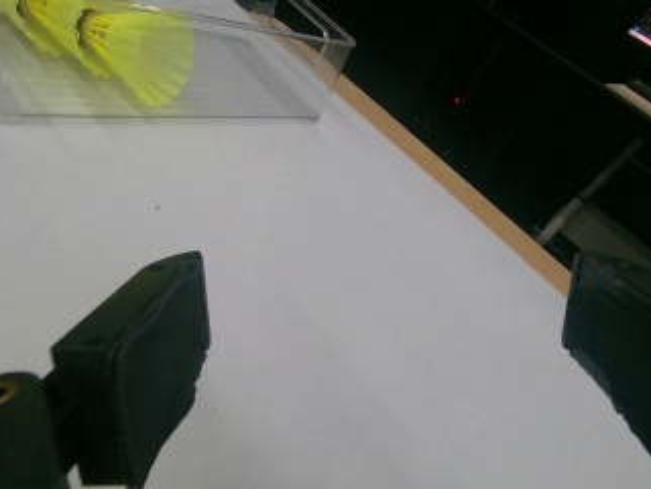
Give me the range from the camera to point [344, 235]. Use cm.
31 centimetres
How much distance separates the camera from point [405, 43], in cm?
144 centimetres
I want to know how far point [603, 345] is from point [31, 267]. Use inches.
9 inches
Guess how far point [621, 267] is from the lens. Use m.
0.08 metres
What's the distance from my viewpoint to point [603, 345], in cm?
8 centimetres
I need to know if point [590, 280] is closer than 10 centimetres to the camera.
Yep
